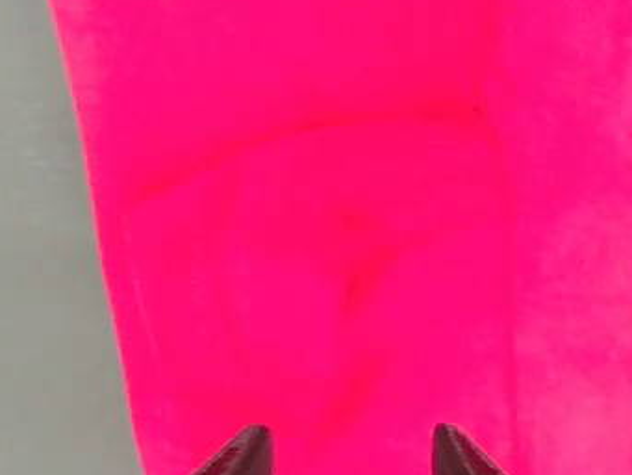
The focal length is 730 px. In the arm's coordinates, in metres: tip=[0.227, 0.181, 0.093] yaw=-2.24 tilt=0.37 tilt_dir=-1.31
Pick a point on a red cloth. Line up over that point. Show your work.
Red cloth: at (480, 167)
Where the gripper would land: (297, 276)
Offset right in the picture ≈ 0.052 m
Offset up in the picture ≈ 0.030 m
Picture right, in the arm's axes = (cos(yaw), sin(yaw)) = (cos(-2.24), sin(-2.24)) = (-0.620, -0.784)
Picture up, in the arm's axes = (-sin(yaw), cos(yaw)) = (0.784, -0.620)
Move = offset right · picture right + offset up · picture up = 0.052 · (-0.620, -0.784) + 0.030 · (0.784, -0.620) = (-0.009, -0.059) m
Goal = tip + move = (0.227, 0.181) + (-0.009, -0.059) = (0.218, 0.122) m
Distance to move = √((-0.009)² + (-0.059)²) = 0.060 m
Lined up to begin with (within 0.02 m)? 0.060 ≥ 0.02, so no
